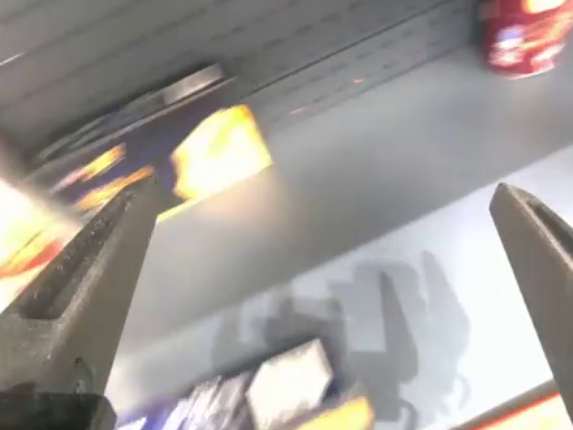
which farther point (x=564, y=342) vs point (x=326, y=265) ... point (x=326, y=265)
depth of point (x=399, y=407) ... 28.0 centimetres
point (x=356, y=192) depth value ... 38.0 centimetres
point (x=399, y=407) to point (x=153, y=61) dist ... 31.2 centimetres
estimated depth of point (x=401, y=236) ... 34.7 centimetres
